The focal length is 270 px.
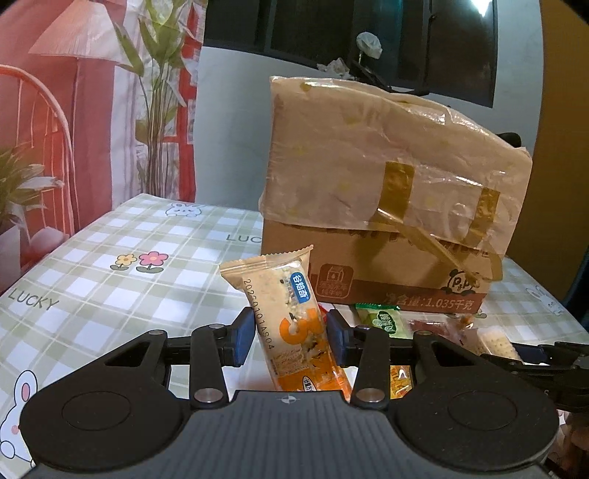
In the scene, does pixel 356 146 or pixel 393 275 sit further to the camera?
pixel 393 275

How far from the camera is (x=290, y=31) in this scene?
48.56 inches

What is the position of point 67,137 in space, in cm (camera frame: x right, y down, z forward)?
(-37.7, -18.8, 32.4)

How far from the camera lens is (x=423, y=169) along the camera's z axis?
0.221m

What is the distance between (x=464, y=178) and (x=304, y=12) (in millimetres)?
1726

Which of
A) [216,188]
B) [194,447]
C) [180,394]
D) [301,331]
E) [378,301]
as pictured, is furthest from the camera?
[216,188]

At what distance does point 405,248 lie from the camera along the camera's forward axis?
0.851 feet

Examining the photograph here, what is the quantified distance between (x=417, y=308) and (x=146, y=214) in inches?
18.38

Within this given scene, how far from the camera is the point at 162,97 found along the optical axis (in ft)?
1.878

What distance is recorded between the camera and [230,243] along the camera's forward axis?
1.308 ft

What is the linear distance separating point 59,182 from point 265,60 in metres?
1.138

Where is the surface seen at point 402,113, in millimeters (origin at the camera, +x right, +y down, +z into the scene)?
(95, -114, 198)

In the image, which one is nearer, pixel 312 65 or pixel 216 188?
pixel 216 188

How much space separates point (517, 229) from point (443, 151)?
28.64 inches

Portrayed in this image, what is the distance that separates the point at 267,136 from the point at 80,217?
1.073 m

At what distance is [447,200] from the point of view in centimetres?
23.2

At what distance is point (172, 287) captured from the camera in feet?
0.949

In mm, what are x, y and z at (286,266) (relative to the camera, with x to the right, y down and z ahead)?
(-2, 10, 150)

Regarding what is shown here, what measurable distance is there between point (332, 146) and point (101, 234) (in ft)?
1.235

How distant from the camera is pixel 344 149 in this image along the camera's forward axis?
0.221 meters

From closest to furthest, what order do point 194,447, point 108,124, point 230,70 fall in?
1. point 194,447
2. point 108,124
3. point 230,70

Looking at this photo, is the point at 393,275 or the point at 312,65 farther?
the point at 312,65

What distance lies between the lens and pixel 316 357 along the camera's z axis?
133 mm
